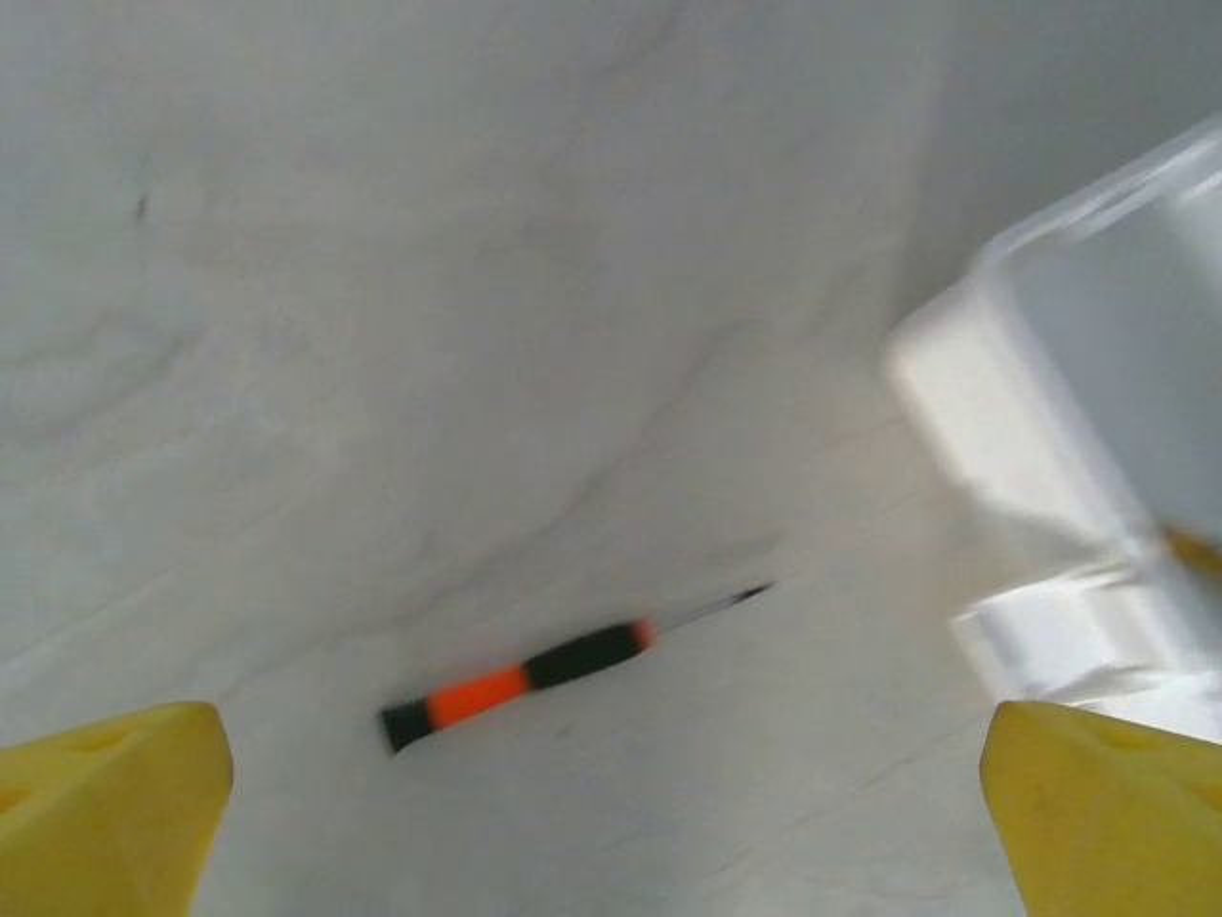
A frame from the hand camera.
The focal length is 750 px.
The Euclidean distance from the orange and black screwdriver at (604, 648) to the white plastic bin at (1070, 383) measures 9.1 in.
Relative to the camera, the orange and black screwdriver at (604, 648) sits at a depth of 10.4 in.
